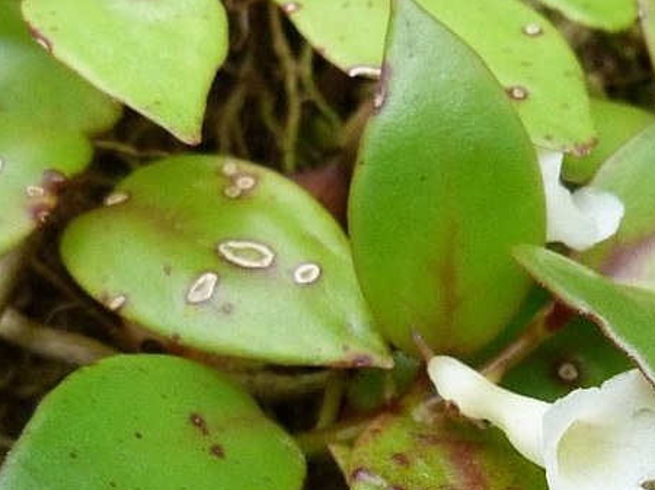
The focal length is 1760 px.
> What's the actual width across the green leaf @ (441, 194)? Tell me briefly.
Approximately 16 millimetres.
